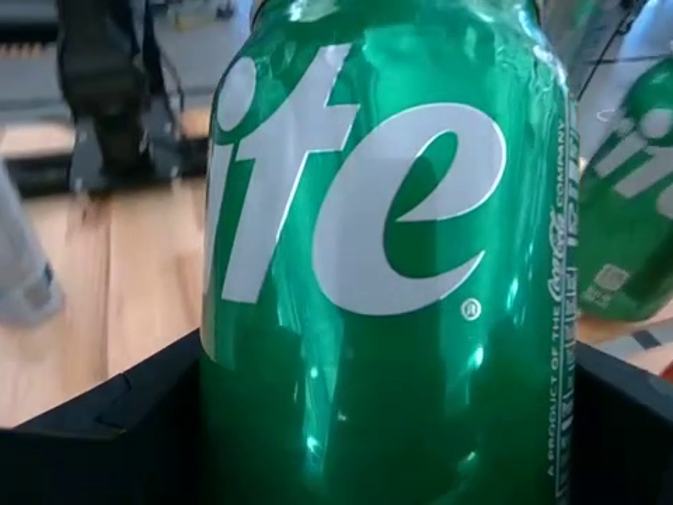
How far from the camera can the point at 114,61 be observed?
1.506ft

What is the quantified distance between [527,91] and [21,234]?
16.34 inches

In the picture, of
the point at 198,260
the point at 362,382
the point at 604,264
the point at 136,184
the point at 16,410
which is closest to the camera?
the point at 362,382

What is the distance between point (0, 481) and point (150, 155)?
1.870 ft

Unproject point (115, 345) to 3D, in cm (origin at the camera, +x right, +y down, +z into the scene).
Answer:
(-19.4, 8.2, 39.8)

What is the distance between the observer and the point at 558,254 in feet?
0.213

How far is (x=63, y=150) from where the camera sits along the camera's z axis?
568mm

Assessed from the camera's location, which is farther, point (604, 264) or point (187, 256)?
point (187, 256)

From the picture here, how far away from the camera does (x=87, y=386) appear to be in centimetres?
37.0

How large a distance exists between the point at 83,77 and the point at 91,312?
235mm

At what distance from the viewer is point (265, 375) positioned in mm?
63

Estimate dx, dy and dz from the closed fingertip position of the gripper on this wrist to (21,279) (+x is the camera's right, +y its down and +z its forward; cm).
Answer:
(-27.2, 0.4, 26.7)

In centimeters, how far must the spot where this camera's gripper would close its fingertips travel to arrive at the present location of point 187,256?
40.8

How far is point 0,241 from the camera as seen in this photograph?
0.348 metres

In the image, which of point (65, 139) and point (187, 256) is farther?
point (65, 139)

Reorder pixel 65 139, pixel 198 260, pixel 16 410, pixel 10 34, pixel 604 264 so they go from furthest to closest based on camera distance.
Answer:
pixel 10 34 > pixel 65 139 > pixel 198 260 > pixel 16 410 > pixel 604 264

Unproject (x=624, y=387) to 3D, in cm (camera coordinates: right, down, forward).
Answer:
(4.4, 2.1, 7.0)

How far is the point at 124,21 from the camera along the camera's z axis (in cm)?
46.9

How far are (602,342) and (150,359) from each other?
226 mm

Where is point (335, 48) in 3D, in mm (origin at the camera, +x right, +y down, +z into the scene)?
(0, -28, 63)

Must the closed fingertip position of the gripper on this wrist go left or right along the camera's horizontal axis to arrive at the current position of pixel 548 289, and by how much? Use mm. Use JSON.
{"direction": "right", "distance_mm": 20}

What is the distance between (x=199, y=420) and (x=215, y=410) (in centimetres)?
1.6

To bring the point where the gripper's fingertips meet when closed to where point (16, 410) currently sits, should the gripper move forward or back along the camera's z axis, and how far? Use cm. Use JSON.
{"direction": "forward", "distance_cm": 24.2}

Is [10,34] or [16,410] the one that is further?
[10,34]

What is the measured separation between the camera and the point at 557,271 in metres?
0.065

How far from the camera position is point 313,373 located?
0.197ft
